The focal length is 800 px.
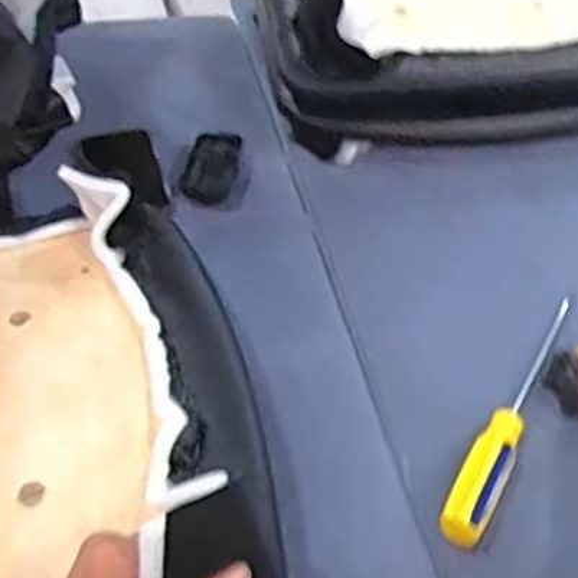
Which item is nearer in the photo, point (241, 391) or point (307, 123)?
point (241, 391)

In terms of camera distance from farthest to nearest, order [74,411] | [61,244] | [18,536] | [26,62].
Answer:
1. [61,244]
2. [26,62]
3. [74,411]
4. [18,536]

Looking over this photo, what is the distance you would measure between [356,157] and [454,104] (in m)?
0.125

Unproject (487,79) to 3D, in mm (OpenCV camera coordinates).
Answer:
(223, -234, 898)

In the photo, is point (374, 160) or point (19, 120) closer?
point (19, 120)

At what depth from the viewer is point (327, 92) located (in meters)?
0.870

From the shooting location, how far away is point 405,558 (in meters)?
0.565

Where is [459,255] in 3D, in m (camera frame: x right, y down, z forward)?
(0.182, -0.035, 0.856)

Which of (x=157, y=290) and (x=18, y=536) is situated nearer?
(x=18, y=536)

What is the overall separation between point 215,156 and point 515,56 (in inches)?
13.89

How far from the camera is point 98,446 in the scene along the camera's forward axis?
567 millimetres

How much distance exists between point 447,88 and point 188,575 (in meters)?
0.634

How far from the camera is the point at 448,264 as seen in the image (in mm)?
847

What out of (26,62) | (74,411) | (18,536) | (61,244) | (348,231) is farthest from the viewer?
(348,231)

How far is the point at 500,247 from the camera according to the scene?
869 mm

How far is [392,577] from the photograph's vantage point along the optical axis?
0.554 metres

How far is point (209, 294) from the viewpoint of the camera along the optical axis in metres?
0.716

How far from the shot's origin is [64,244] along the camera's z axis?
29.36 inches

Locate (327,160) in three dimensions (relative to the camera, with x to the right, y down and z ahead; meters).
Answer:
(0.044, -0.144, 0.899)

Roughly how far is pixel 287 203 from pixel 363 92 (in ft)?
0.477

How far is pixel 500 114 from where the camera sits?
92.7 centimetres

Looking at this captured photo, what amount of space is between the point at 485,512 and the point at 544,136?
21.92 inches
